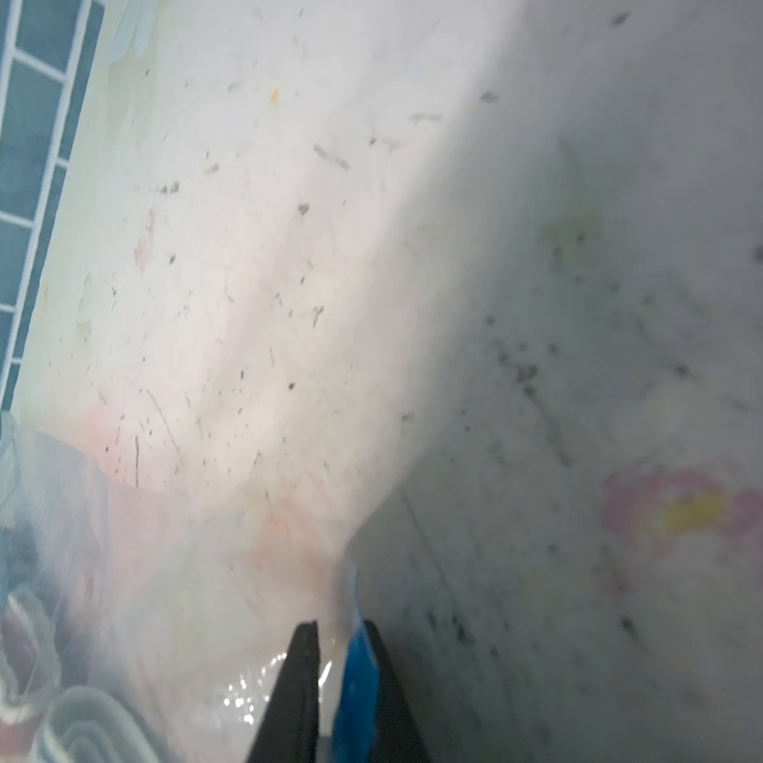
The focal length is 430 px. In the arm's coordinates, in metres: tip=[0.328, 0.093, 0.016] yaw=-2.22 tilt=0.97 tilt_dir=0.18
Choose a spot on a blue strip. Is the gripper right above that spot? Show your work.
Blue strip: at (360, 666)
Spot straight below the gripper: (356, 630)
Gap right in the image ≈ 0.016 m
Gap up in the image ≈ 0.002 m
Image right, in the arm's axes = (cos(yaw), sin(yaw)) = (cos(-2.22), sin(-2.22)) = (-0.605, -0.797)
Image up, in the arm's axes = (-sin(yaw), cos(yaw)) = (0.797, -0.605)
Move = gap right × image right + gap up × image up = 0.016 × (-0.605, -0.797) + 0.002 × (0.797, -0.605) = (-0.008, -0.014) m
New position = tip + move = (0.328, 0.093) + (-0.008, -0.014) = (0.320, 0.079) m
Length of the move = √((-0.008)² + (-0.014)²) = 0.016 m
Lined up (within 0.02 m)? 0.016 < 0.02, so yes
